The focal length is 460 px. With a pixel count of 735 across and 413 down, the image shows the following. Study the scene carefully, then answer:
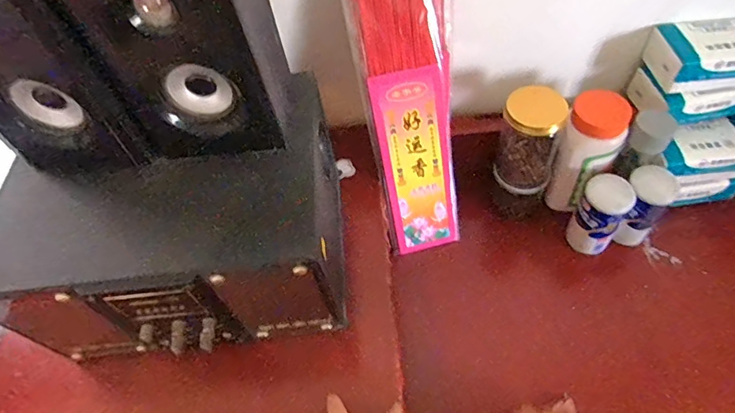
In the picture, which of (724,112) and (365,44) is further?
(724,112)

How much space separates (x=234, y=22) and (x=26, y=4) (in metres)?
0.141

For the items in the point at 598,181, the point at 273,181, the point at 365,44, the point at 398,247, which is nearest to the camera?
the point at 273,181

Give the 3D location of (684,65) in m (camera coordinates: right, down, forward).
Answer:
(0.423, -0.188, 0.587)

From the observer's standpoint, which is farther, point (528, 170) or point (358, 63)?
point (528, 170)

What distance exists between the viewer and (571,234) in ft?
2.327

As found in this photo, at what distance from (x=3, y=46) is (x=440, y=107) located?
1.448 ft

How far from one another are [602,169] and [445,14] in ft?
1.033

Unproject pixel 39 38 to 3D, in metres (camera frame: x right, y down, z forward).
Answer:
(-0.248, -0.128, 0.377)

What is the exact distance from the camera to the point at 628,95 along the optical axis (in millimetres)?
700

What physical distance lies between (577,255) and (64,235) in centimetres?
68.4

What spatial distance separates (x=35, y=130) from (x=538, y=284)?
70.5cm

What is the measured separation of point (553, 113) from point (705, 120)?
0.264 meters

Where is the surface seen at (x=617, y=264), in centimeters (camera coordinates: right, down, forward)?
(40.0, 9.3, 70.6)

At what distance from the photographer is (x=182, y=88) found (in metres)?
0.433

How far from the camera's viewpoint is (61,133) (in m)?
0.453

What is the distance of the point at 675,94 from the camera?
2.066 feet

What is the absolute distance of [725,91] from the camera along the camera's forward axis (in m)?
0.624

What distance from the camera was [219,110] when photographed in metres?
0.446

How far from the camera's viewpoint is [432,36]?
1.849 feet

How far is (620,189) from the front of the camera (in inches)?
24.41

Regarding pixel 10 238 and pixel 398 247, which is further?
pixel 398 247

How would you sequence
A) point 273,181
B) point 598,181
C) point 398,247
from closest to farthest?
point 273,181
point 598,181
point 398,247
